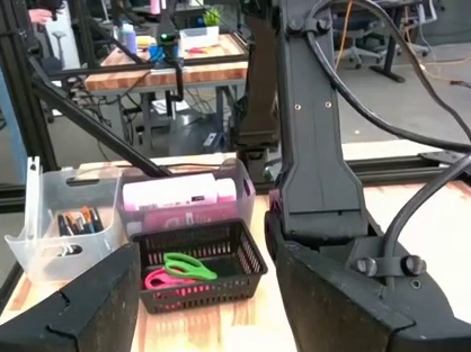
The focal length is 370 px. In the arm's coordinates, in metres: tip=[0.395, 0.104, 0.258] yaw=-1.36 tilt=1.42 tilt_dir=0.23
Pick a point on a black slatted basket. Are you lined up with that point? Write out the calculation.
Black slatted basket: at (218, 242)
Spot straight below the gripper: below the image
Error right in the image ≈ 0.007 m
Error up in the image ≈ 0.331 m
Image right, in the arm's axes = (cos(yaw), sin(yaw)) = (cos(-1.36), sin(-1.36)) = (0.209, -0.978)
Image up, in the arm's axes = (-sin(yaw), cos(yaw)) = (0.978, 0.209)
Move = error right × image right + error up × image up = 0.007 × (0.209, -0.978) + 0.331 × (0.978, 0.209) = (0.325, 0.062) m
Target = tip + move = (0.395, 0.104) + (0.325, 0.062) = (0.720, 0.166) m
Distance to move = √(0.325² + 0.062²) = 0.331 m
Lined up (within 0.02 m)? 0.331 ≥ 0.02, so no
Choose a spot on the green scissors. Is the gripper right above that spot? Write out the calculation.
Green scissors: at (185, 268)
Spot straight below the gripper: below the image
Error right in the image ≈ -0.040 m
Error up in the image ≈ 0.288 m
Image right, in the arm's axes = (cos(yaw), sin(yaw)) = (cos(-1.36), sin(-1.36)) = (0.209, -0.978)
Image up, in the arm's axes = (-sin(yaw), cos(yaw)) = (0.978, 0.209)
Move = error right × image right + error up × image up = -0.040 × (0.209, -0.978) + 0.288 × (0.978, 0.209) = (0.273, 0.099) m
Target = tip + move = (0.395, 0.104) + (0.273, 0.099) = (0.668, 0.203) m
Distance to move = √(0.273² + 0.099²) = 0.290 m
Lined up (within 0.02 m)? 0.290 ≥ 0.02, so no
